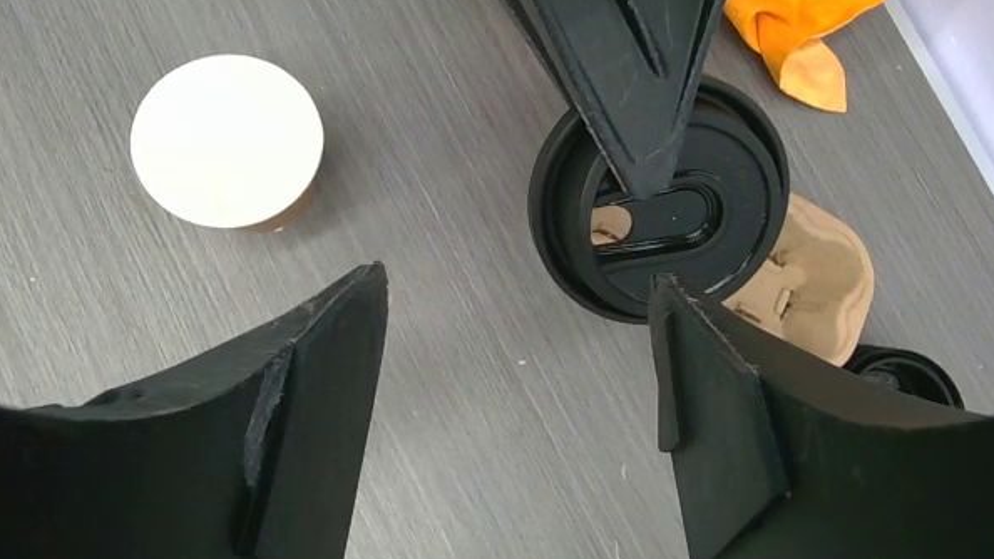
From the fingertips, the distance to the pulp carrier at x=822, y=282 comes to 13.8in.
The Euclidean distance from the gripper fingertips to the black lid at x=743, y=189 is 3.8in.
